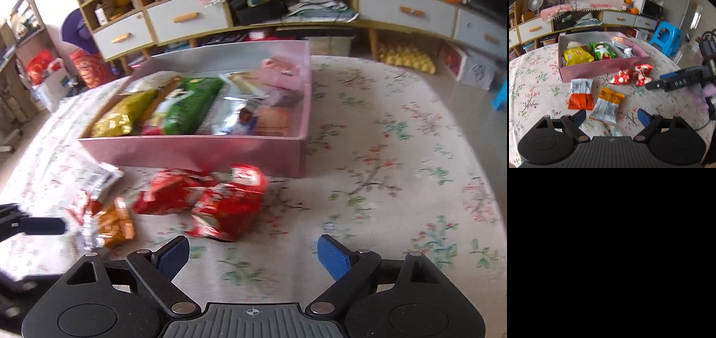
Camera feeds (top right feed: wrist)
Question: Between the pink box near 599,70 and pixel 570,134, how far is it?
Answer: around 17.7cm

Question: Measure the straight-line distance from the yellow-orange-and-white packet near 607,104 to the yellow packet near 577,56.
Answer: around 12.1cm

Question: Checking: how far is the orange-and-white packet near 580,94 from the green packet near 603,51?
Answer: around 12.3cm

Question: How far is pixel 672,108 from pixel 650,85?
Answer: around 9.1cm

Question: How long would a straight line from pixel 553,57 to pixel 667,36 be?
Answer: around 164.9cm

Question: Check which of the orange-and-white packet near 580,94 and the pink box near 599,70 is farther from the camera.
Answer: the pink box

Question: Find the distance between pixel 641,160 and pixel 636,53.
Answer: around 32.4cm

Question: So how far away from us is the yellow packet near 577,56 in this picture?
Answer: around 19.6cm

